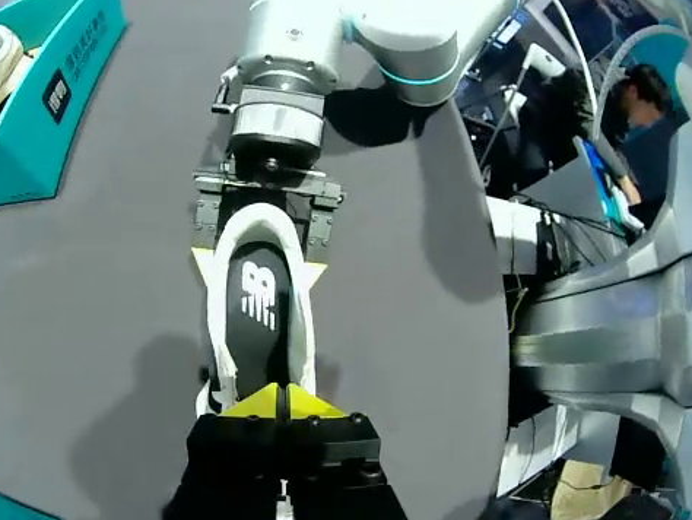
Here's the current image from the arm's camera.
Operator: Which has the larger distance to the camera, the point at (410,89) or the insole at (260,297)?
Robot: The point at (410,89).
Operator: As seen in the photo, which lies farther from the camera: the point at (368,476) or the point at (161,370)?
Robot: The point at (161,370).
Operator: how much further is the point at (438,70) than the point at (213,425) from the cam
A rough figure will do.
Robot: 19 cm.
